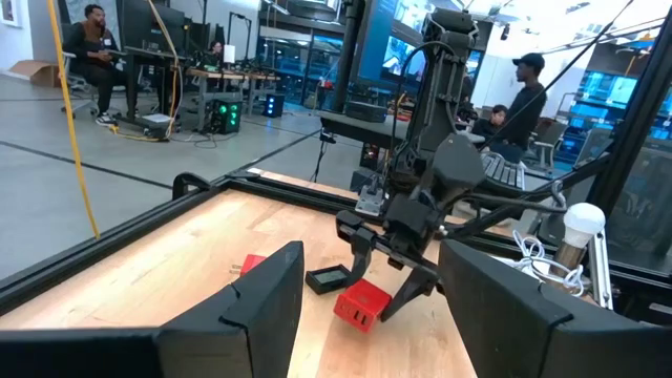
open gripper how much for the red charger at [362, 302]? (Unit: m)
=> 0.044
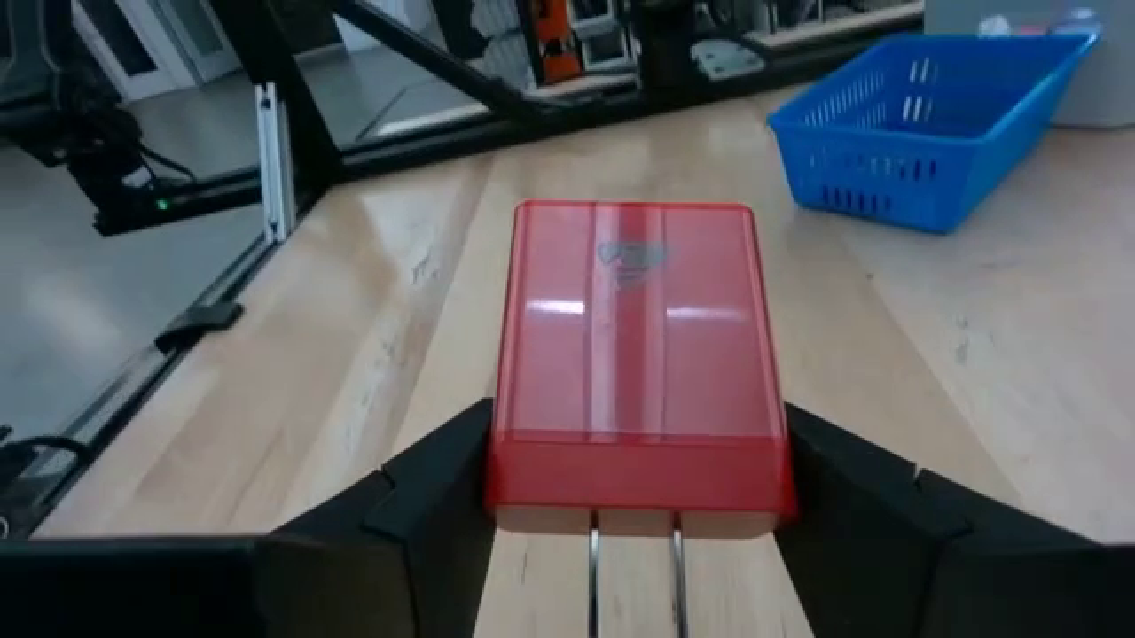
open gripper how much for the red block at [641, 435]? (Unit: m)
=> 0.042
